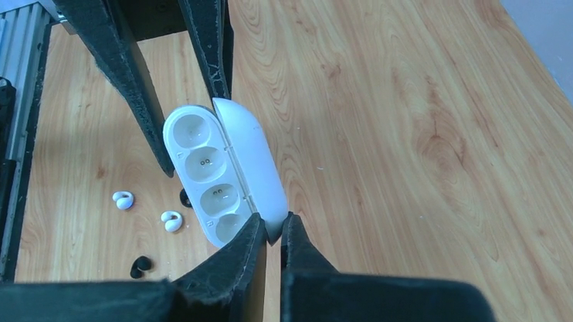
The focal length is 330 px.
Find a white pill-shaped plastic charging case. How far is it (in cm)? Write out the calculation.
Pixel: (218, 148)
Edges: (185, 192), (271, 156)
Apparent span = sqrt((271 - 185)**2 + (192 - 156)**2) = 93 px
Physical span ~ 3.9 cm
Distance = focal length * physical span / apparent span = 330 * 3.9 / 93 = 13.8 cm
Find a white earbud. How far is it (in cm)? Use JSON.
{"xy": [122, 197], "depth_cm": 42.9}
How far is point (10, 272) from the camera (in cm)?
42.9
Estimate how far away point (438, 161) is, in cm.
37.8
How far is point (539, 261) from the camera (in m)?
0.320
